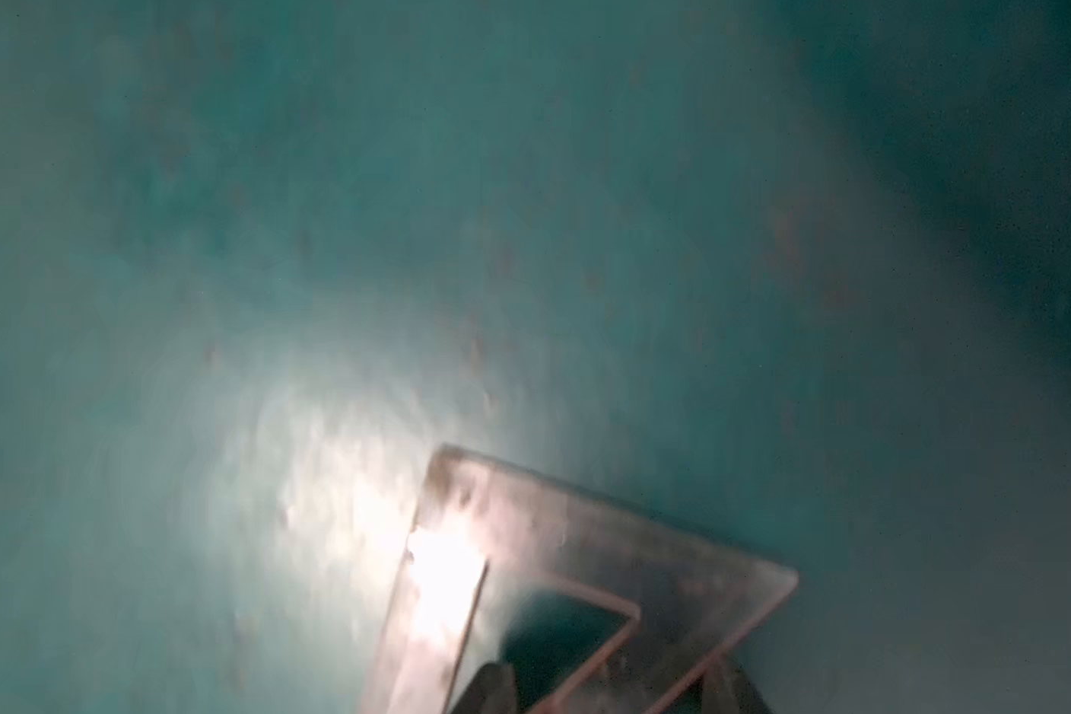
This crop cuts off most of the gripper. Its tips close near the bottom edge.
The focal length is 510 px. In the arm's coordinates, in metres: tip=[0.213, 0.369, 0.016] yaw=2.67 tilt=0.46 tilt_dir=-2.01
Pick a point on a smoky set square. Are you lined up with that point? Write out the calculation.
Smoky set square: at (600, 548)
Spot straight below the gripper: (595, 682)
Error right in the picture ≈ 0.001 m
Error up in the picture ≈ 0.025 m
Picture right, in the arm's axes = (cos(yaw), sin(yaw)) = (cos(2.67), sin(2.67)) = (-0.891, 0.454)
Picture up, in the arm's axes = (-sin(yaw), cos(yaw)) = (-0.454, -0.891)
Move = error right × picture right + error up × picture up = 0.001 × (-0.891, 0.454) + 0.025 × (-0.454, -0.891) = (-0.012, -0.022) m
Goal = tip + move = (0.213, 0.369) + (-0.012, -0.022) = (0.201, 0.347) m
Distance to move = √((-0.012)² + (-0.022)²) = 0.025 m
Lined up (within 0.02 m)? 0.025 ≥ 0.02, so no
